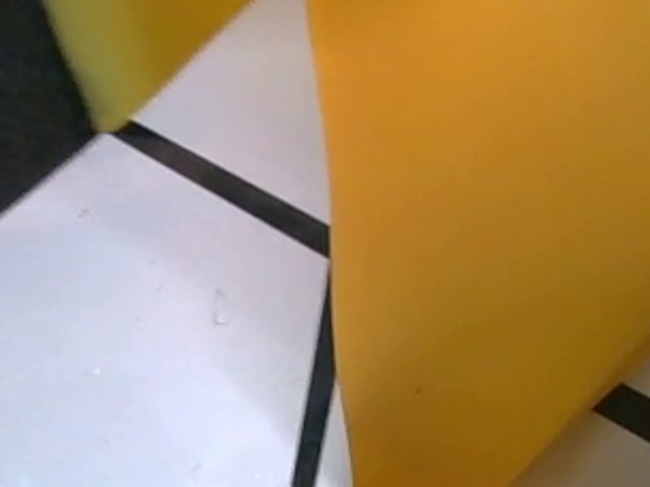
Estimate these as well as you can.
Q: What's the distance from my viewpoint to the surface at (x=37, y=304)? Reply in plain English.
A: Approximately 149 millimetres.
Q: From the camera's point of view, is the surface at (x=122, y=218) or the surface at (x=420, y=368) farther away? Reply in plain English.
A: The surface at (x=122, y=218) is further.
Q: Find the distance between the surface at (x=591, y=144) and the camera. Reply in plain English.
A: Approximately 70 millimetres.
Q: What depth does the camera see the surface at (x=422, y=325) at? Reply in plain English.
A: I'd say 86 millimetres.
Q: Guess how far the surface at (x=563, y=45) is from the lens. Reply in plain English.
A: It's 69 millimetres away.
